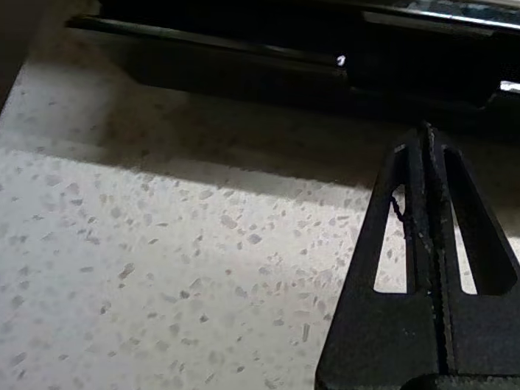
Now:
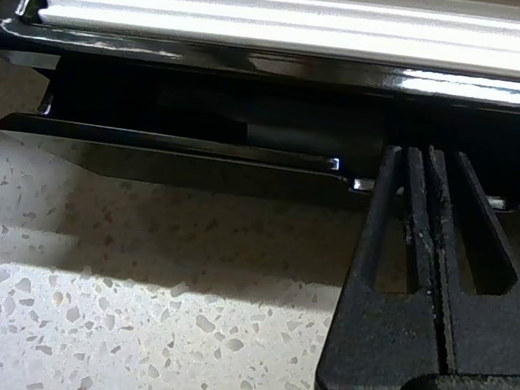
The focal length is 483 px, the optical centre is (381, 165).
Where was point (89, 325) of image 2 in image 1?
[130, 222]
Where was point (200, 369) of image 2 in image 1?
[225, 257]
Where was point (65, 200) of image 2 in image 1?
[106, 118]
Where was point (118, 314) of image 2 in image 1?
[154, 213]
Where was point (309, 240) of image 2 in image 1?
[317, 154]
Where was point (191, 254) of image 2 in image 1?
[216, 165]
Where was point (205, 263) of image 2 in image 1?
[228, 172]
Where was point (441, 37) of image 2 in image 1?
out of view
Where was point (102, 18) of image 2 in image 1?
out of view
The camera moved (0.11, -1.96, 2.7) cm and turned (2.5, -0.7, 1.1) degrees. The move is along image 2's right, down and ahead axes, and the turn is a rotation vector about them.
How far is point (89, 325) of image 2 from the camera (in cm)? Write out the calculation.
Same point in image 1: (130, 222)
Lens distortion: small
Corrected for the turn = (130, 222) rotated by (-2.5, 0.7, -1.1) degrees = (137, 248)
Shift in y = 248 - 325 = -77 px
Pixels from centre = 248 - 165 = 83 px
Depth = (focal length × move down - pixels from centre × move ahead) / shift = (483 × (-1.96) - 83 × 2.7) / (-77) = (-946.68 - 224.1) / (-77) = -1170.78 / (-77) = 15.2 cm
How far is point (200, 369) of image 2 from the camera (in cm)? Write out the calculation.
Same point in image 1: (225, 257)
Lens distortion: small
Corrected for the turn = (225, 257) rotated by (-2.5, 0.7, -1.1) degrees = (232, 282)
Shift in y = 282 - 369 = -87 px
Pixels from centre = 282 - 165 = 117 px
Depth = (focal length × move down - pixels from centre × move ahead) / shift = (483 × (-1.96) - 117 × 2.7) / (-87) = (-946.68 - 315.9) / (-87) = -1262.58 / (-87) = 14.5 cm
